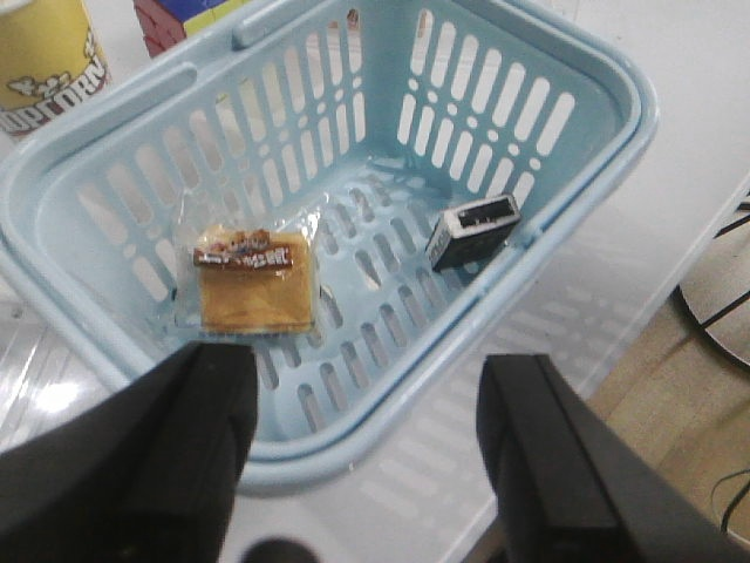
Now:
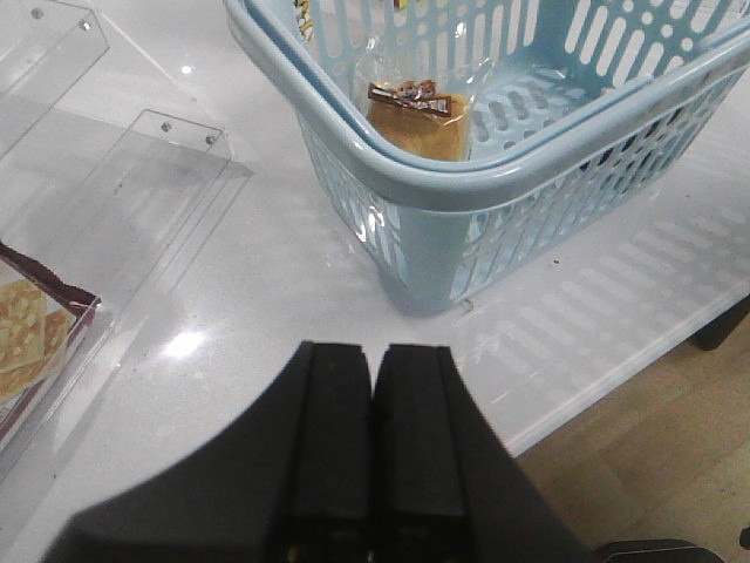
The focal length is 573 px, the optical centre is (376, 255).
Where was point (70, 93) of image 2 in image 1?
out of view
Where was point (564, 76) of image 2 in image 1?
[402, 166]
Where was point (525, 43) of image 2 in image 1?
[358, 140]
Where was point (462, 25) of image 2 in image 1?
[287, 147]
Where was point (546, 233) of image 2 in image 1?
hidden
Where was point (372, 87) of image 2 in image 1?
[197, 254]
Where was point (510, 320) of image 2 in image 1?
[392, 459]
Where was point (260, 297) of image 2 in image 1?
hidden
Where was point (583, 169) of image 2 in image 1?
hidden
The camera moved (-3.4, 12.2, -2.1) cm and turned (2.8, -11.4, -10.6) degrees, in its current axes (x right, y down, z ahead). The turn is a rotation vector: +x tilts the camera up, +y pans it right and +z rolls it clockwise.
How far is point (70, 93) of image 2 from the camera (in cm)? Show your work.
Same point in image 1: out of view, so can't triangulate
Depth by eye: about 56.4 cm
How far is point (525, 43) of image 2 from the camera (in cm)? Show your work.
Same point in image 1: (358, 140)
Lens distortion: small
With the camera's turn undone = (358, 140) rotated by (-2.8, 11.4, 10.6) degrees = (491, 176)
Disparity in y = 176 - 43 = 133 px
Pixels from centre = 176 - 255 = -79 px
Depth = (focal length * move down - pixels from centre * move ahead) / disparity = (573 * 12.2 - (-79) * (-2.1)) / 133 = (6990.6 - 165.9) / 133 = 6824.7 / 133 = 51.3 cm
